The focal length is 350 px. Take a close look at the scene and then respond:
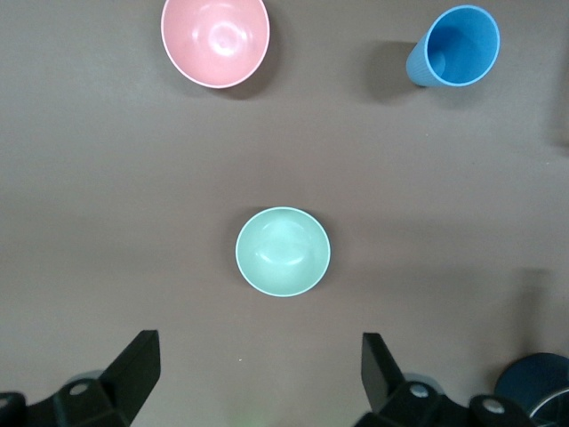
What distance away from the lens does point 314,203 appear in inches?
20.54

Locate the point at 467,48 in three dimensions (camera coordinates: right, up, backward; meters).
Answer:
(0.223, 0.206, -0.422)

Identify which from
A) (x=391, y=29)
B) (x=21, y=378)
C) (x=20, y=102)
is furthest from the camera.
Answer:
(x=21, y=378)

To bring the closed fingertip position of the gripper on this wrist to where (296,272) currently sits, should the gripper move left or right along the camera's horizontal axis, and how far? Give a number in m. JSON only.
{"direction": "right", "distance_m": 0.026}

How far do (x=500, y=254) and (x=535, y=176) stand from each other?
0.127 meters

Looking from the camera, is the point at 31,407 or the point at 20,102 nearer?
the point at 31,407

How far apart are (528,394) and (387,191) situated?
14.30 inches

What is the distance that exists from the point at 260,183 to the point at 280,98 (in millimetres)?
126

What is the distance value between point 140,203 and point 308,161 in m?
0.265

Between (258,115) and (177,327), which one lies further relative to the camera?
(177,327)

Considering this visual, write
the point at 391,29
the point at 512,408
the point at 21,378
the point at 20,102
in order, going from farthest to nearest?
the point at 21,378 → the point at 20,102 → the point at 391,29 → the point at 512,408

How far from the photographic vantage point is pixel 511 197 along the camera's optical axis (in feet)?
1.680

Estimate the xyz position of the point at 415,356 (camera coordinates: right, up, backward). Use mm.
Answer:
(215, -236, -571)

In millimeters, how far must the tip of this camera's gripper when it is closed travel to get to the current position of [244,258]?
351

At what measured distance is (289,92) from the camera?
1.596 feet

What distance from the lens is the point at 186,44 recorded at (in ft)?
1.482

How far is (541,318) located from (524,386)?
113mm

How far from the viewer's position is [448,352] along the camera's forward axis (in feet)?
1.865

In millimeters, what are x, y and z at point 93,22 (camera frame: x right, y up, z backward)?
(-267, 266, -471)

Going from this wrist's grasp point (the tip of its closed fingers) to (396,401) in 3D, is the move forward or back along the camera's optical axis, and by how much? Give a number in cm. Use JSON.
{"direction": "back", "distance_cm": 6.4}

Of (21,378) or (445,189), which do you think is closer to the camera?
(445,189)

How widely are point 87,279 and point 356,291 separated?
43.5 centimetres

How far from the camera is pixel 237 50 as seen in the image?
46.5cm

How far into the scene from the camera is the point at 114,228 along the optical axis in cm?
53.5

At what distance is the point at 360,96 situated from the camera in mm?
486

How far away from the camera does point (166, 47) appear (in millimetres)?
431

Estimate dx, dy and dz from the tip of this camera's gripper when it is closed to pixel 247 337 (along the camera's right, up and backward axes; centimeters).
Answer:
(-5.4, -14.5, -40.8)
